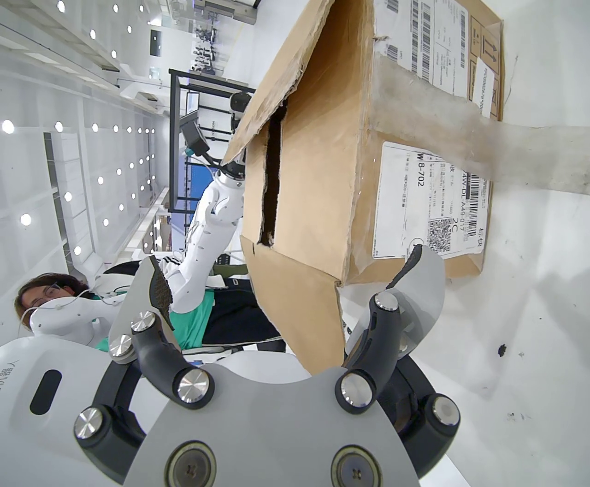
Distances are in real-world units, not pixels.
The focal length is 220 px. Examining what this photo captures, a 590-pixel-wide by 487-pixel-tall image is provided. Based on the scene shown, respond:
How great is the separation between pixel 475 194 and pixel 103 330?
74.0 cm

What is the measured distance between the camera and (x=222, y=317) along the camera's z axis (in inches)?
39.86

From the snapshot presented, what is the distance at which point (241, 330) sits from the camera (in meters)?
1.01

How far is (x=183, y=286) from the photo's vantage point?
62.8cm

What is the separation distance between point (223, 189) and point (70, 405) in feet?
1.47

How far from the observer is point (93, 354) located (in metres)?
0.37

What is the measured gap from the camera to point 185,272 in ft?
2.04

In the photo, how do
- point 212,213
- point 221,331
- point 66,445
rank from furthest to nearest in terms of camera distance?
1. point 221,331
2. point 212,213
3. point 66,445

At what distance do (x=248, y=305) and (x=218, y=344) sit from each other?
0.21 metres

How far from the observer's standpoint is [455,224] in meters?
0.19

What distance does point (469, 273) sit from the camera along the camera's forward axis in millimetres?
195

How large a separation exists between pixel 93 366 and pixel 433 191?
524 mm

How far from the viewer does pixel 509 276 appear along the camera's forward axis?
167 millimetres

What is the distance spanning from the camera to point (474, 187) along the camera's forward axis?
7.45 inches

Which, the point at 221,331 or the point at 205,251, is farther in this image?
the point at 221,331

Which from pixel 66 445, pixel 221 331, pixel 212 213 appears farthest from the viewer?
pixel 221 331

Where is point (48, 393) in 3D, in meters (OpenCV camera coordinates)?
(-0.321, 0.219, 0.295)

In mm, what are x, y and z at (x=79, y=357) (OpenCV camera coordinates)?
(-322, 194, 355)

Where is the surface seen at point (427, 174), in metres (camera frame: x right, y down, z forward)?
(0.124, -0.053, 0.172)

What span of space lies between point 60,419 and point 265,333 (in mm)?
816

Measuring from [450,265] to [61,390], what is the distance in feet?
1.72

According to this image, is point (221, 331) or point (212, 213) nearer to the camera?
point (212, 213)
